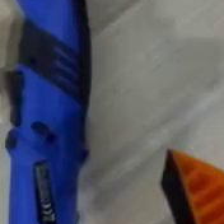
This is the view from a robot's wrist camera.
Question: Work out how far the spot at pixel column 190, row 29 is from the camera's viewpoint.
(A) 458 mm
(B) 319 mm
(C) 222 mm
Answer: (B)

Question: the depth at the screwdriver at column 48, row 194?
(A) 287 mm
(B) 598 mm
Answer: (A)

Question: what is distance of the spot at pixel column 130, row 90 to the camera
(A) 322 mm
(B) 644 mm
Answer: (A)

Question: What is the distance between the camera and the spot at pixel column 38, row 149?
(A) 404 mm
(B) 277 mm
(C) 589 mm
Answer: (B)

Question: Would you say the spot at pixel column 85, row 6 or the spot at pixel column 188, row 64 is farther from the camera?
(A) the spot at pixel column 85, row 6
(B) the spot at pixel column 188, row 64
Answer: (B)

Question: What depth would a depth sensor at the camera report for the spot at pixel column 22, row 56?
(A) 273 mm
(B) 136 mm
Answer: (A)

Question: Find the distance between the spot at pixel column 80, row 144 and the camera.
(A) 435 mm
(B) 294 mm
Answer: (B)

